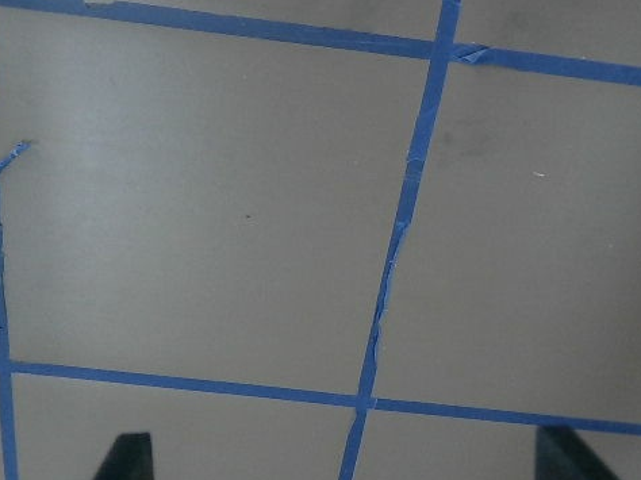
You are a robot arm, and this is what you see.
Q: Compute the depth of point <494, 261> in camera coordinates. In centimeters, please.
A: 38.9 centimeters.
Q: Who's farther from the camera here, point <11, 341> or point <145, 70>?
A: Point <11, 341>.
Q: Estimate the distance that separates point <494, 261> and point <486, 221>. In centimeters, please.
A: 2.8 centimeters.
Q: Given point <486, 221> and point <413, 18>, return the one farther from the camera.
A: Point <486, 221>.
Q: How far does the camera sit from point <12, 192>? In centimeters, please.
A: 35.7 centimeters.
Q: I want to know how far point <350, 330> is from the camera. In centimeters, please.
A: 40.8 centimeters.
